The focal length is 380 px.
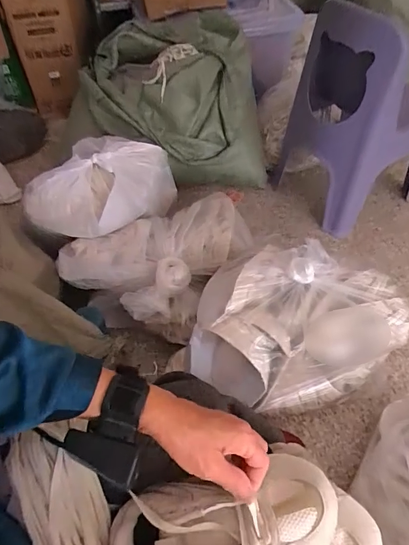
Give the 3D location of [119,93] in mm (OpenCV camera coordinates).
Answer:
(-271, -569, 1224)

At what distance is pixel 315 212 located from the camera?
4.169 ft

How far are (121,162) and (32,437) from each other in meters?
0.680

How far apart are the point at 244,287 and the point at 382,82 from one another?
688 millimetres

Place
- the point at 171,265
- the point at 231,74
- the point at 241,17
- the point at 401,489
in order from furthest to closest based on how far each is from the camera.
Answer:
the point at 241,17
the point at 231,74
the point at 171,265
the point at 401,489

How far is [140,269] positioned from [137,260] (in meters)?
0.022

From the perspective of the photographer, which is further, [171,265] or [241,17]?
[241,17]

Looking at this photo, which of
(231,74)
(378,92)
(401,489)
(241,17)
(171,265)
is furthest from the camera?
(241,17)

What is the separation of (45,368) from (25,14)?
1.641 m

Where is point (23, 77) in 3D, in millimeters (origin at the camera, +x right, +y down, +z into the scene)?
(-773, -832, 1645)

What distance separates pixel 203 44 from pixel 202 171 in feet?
1.220

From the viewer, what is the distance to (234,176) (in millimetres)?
1328

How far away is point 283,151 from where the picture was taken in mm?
1312

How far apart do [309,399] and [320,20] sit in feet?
2.969

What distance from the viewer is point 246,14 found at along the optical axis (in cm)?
136.5

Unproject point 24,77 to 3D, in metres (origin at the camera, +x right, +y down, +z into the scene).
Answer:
(-0.760, -0.825, 1.631)

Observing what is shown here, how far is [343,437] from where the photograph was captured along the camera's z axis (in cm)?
82.7

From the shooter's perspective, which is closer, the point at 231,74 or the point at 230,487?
the point at 230,487

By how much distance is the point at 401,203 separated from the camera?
1270 mm

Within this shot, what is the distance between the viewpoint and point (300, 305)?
748 millimetres

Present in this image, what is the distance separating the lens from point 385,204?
4.177 feet

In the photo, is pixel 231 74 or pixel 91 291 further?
pixel 231 74

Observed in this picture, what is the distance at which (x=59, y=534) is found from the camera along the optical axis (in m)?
0.339
